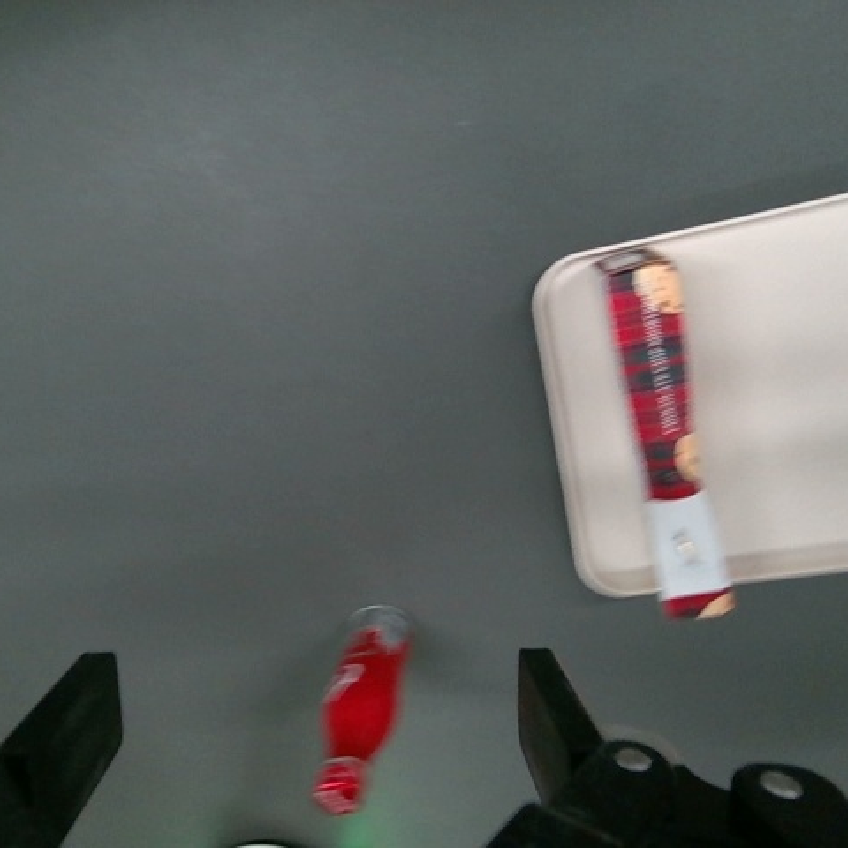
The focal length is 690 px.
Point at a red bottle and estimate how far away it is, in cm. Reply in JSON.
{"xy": [363, 709], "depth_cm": 44.9}
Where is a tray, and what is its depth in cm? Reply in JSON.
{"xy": [801, 389], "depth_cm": 47.1}
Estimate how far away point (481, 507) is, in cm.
54.0
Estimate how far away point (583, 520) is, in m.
0.526
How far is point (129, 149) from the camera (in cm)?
50.9
